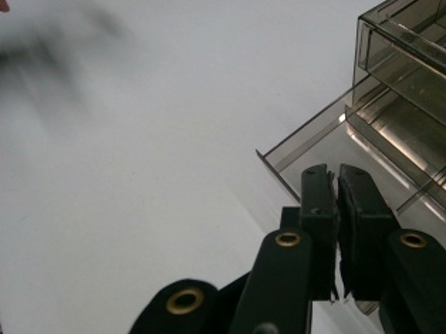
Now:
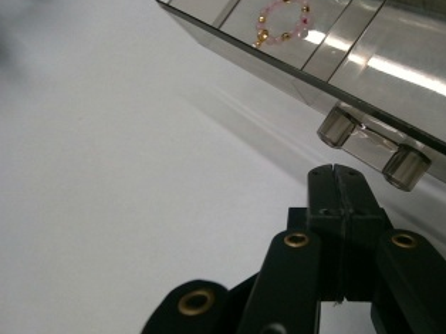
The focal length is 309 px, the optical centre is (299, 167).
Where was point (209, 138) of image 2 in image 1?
[251, 238]
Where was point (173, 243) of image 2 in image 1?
hidden
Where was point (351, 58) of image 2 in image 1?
hidden
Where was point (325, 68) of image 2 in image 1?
hidden
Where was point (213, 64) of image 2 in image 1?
[264, 172]
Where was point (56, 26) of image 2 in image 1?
[122, 70]
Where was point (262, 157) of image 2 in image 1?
hidden
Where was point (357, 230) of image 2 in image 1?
on the gripper
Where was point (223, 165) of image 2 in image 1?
hidden
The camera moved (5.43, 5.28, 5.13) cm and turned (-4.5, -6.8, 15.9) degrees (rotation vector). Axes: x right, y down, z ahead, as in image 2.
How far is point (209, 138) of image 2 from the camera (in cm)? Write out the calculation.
In image 1: (251, 238)
Lens distortion: small
Corrected for the turn = (251, 238) rotated by (4.5, 6.8, -15.9) degrees = (305, 218)
Disparity in x = 305 − 209 = 96 px
Pixels from centre = 305 − 299 = 6 px
Depth = (focal length × move right − pixels from centre × move ahead) ÷ disparity = (309 × 5.43 − 6 × 5.13) ÷ 96 = (1677.87 − 30.78) ÷ 96 = 1647.09 ÷ 96 = 17.2 cm
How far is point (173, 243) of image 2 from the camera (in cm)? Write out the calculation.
In image 1: hidden, so can't triangulate
Depth ≈ 15.5 cm
